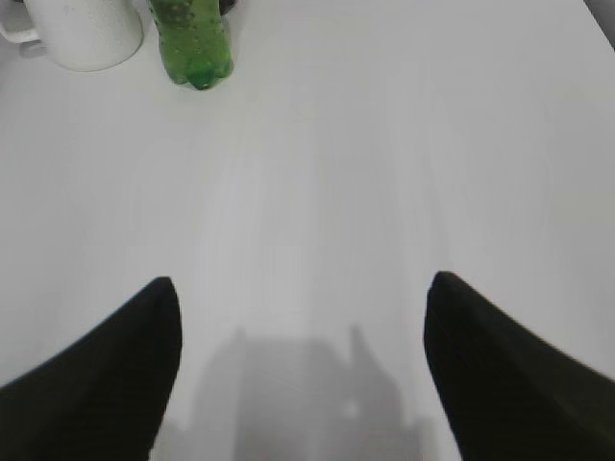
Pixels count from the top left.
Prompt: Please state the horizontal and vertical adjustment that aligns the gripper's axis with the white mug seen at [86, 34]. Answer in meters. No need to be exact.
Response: 0.18 meters left / 0.04 meters up

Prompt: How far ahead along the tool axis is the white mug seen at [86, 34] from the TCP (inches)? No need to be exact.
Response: 13 inches

